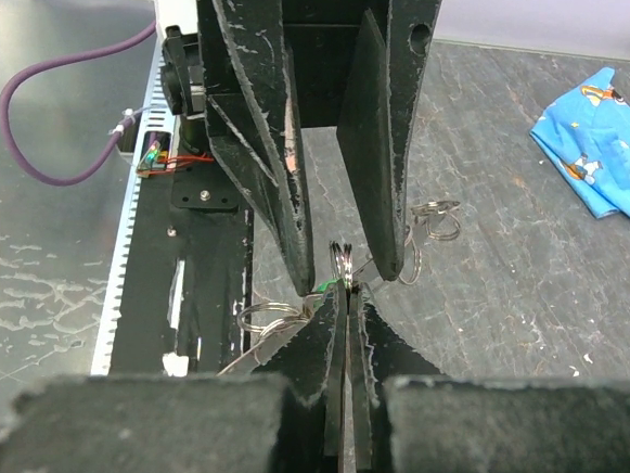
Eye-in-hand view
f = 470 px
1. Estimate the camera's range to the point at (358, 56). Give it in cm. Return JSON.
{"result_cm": 16.7}
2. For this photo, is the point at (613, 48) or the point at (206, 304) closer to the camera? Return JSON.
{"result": "point at (206, 304)"}
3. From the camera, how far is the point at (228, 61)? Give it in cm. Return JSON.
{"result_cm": 16.3}
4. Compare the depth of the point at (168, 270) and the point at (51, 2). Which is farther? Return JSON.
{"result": "point at (51, 2)"}
